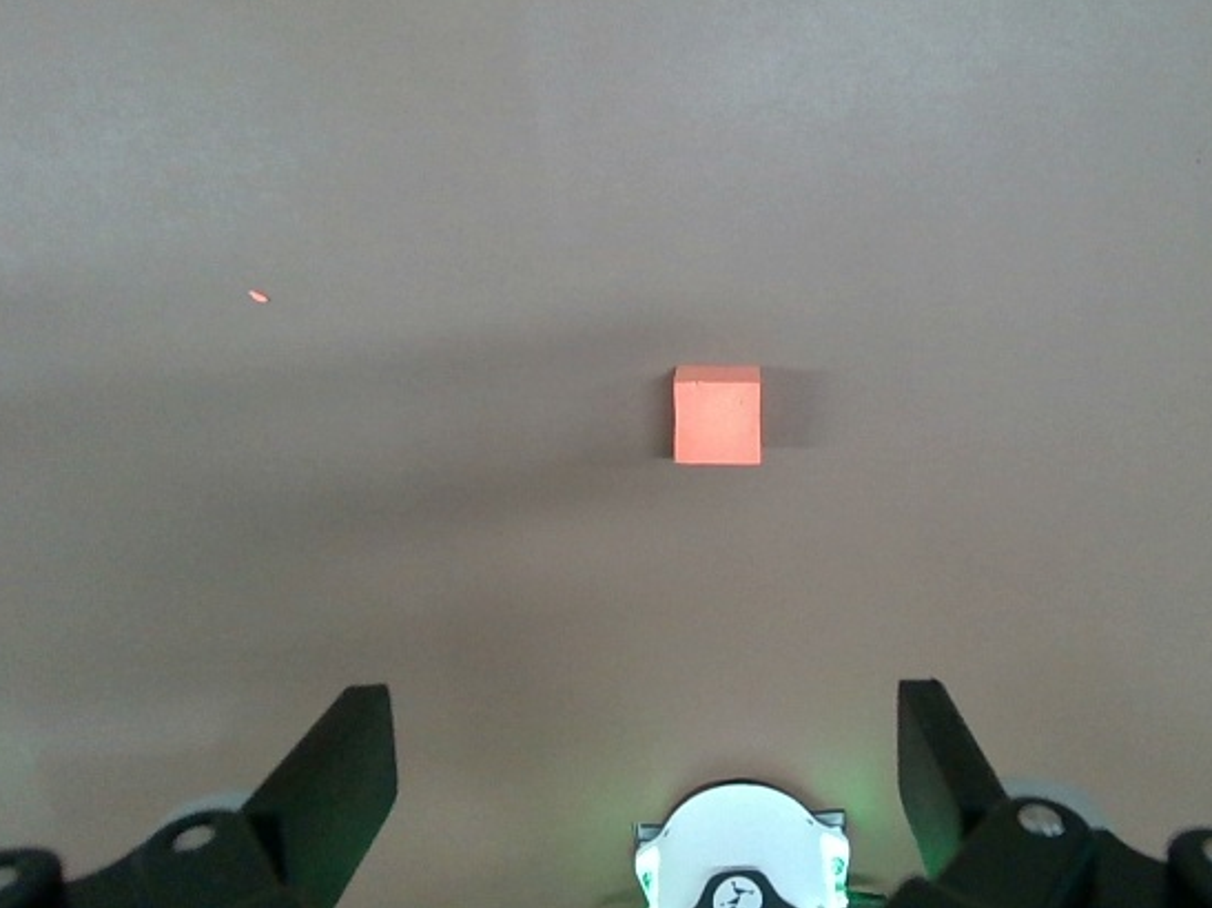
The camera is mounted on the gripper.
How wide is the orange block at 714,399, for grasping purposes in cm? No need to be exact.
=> 6 centimeters
